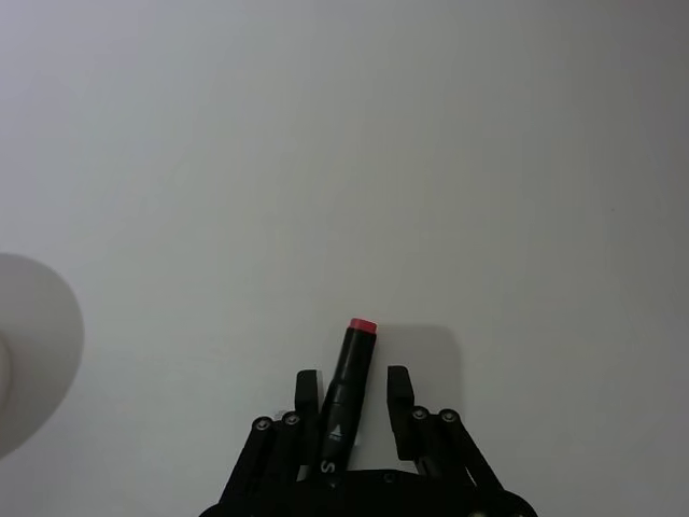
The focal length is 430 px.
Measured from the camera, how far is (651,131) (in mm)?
272

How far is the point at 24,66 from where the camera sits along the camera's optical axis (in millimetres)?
251

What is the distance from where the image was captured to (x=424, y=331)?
0.208 metres

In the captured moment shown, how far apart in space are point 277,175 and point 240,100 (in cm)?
5.7

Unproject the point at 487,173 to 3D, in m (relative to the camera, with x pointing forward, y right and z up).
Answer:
(0.248, 0.085, 0.050)

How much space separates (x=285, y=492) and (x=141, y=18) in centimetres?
29.3

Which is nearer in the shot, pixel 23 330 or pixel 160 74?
pixel 23 330

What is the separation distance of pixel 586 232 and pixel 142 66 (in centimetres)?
28.0

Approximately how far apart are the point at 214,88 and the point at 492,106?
0.173m

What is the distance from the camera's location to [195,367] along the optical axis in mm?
193

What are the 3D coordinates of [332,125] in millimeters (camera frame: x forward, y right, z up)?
(251, -6, 79)

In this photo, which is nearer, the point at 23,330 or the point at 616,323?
the point at 23,330

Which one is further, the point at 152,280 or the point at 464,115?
the point at 464,115

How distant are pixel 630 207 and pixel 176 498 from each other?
0.282 metres

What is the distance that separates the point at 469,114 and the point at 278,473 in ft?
0.752

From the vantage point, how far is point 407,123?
257 millimetres

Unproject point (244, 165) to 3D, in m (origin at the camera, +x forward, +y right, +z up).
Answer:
(0.236, -0.054, 0.052)

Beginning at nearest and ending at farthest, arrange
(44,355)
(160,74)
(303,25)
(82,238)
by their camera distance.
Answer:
1. (44,355)
2. (82,238)
3. (160,74)
4. (303,25)

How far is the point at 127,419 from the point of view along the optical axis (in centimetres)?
18.2

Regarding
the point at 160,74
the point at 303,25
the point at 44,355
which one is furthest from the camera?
the point at 303,25

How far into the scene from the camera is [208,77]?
0.257m

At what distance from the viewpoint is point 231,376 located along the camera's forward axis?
193mm

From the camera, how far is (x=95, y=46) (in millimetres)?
260
